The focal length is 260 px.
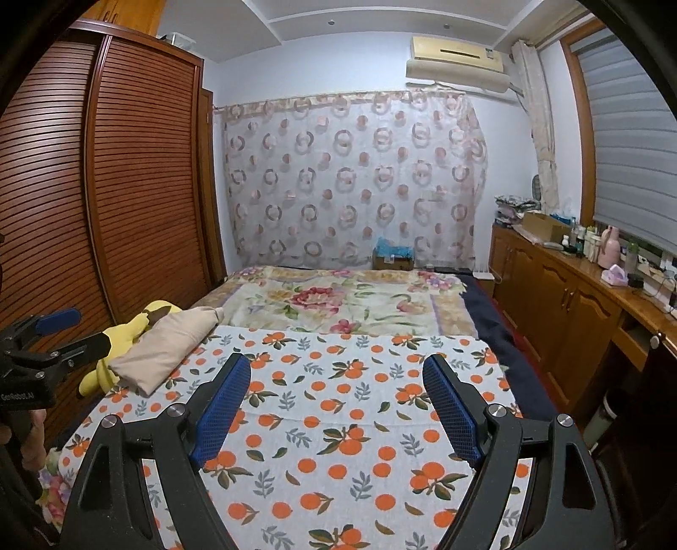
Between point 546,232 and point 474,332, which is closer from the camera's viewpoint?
point 474,332

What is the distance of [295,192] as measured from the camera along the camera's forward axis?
81.44 inches

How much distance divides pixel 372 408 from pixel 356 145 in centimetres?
199.3

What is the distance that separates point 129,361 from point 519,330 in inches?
77.98

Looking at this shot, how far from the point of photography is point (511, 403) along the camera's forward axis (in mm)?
308

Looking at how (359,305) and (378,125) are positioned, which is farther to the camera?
(378,125)

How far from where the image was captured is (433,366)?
4.19 inches

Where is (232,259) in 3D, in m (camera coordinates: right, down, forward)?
(-1.020, -0.274, 2.351)

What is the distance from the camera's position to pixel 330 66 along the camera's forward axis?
1.584 m

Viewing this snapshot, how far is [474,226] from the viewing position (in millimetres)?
1937

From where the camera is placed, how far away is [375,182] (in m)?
1.953

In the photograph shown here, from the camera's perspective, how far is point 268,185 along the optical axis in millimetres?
2067

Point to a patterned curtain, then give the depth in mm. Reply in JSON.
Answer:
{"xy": [351, 178], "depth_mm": 1964}

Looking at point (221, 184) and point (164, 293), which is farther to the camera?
point (221, 184)

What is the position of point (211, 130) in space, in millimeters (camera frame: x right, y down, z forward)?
(-1099, -1365, 1767)

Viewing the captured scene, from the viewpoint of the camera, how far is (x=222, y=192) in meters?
2.090

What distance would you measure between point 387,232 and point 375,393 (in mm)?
1853

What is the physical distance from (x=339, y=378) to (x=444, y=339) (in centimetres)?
21.3
